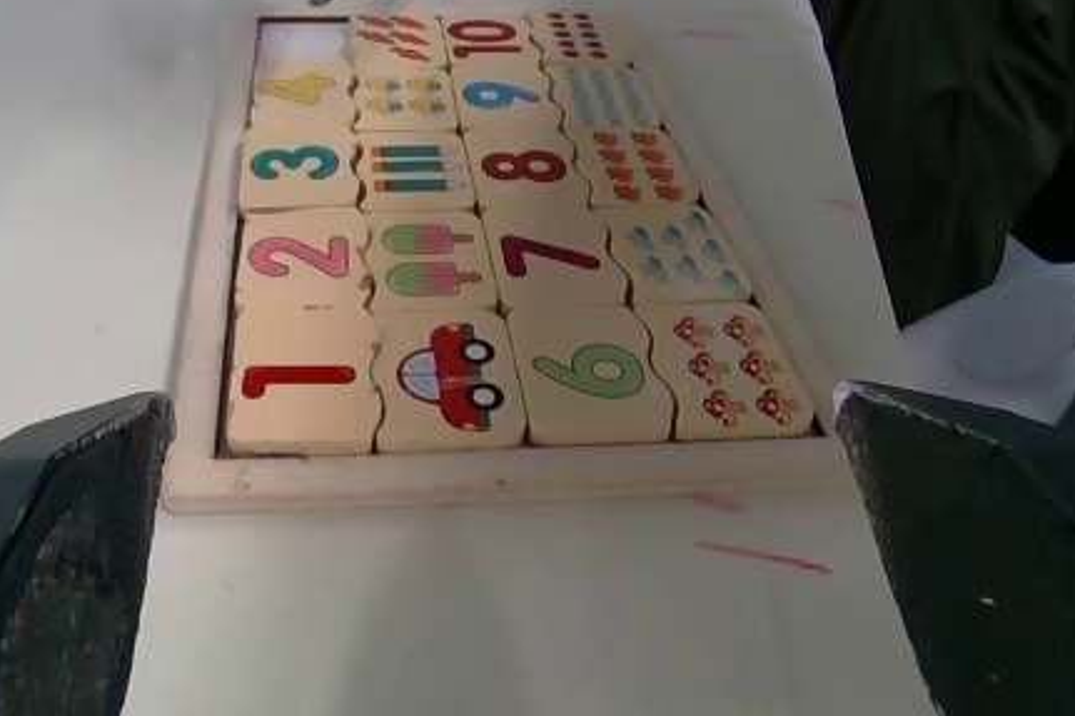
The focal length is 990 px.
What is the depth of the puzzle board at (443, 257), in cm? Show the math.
True size ≈ 13.0 cm
Endpoints: (193, 265), (759, 247)
Size in the image = √((759 - 193)² + (265 - 247)²) = 566 px
Distance = focal length · true size / size in the image = 990 · 13.0 / 566 = 22.7 cm
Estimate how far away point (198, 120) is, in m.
0.268
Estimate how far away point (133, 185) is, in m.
0.242
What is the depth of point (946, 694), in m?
0.084
